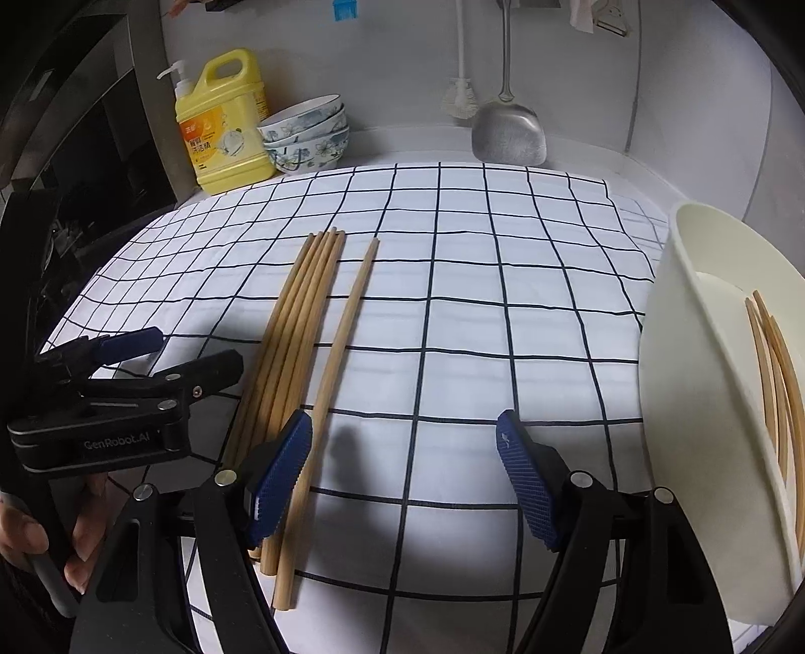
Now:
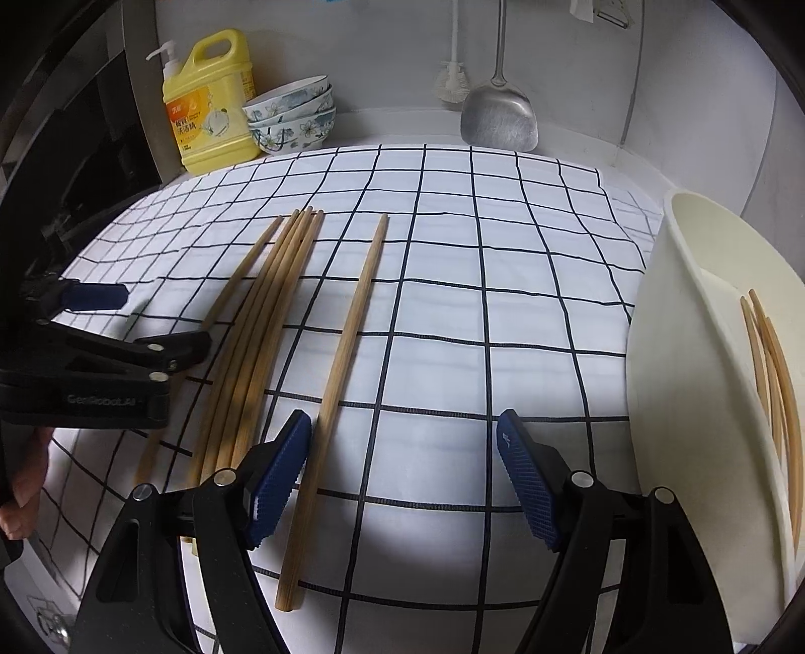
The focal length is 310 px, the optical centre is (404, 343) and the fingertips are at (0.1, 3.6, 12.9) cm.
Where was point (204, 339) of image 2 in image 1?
[233, 357]
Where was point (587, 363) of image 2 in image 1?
[603, 371]
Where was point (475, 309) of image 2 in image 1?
[498, 324]
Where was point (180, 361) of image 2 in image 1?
[206, 386]
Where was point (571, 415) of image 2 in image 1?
[589, 419]
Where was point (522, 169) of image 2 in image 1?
[534, 185]
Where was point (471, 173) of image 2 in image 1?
[485, 191]
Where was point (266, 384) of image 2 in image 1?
[300, 400]
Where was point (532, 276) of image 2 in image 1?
[549, 290]
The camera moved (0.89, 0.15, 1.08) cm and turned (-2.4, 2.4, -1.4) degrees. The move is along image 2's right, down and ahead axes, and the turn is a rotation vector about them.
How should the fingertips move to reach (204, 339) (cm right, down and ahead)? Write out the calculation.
Match in image 1: (233, 357)
Lens distortion: too large to triangulate
Depth by eye ≈ 13.8 cm
Right of the camera ≈ -10.5 cm
Down from the camera ≈ -0.2 cm
From the fingertips = (right, down, depth) - fingertips = (-10.5, -0.2, 13.8) - (0.1, 3.6, 12.9) = (-10.6, -3.8, 0.9) cm
Between the fingers? no
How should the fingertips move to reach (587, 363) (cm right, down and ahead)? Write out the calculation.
Match in image 1: (603, 371)
Lens distortion: too large to triangulate
Depth by eye ≈ 13.6 cm
Right of the camera ≈ 9.3 cm
Down from the camera ≈ 1.0 cm
From the fingertips = (right, down, depth) - fingertips = (9.3, 1.0, 13.6) - (0.1, 3.6, 12.9) = (9.2, -2.6, 0.7) cm
Between the fingers? no
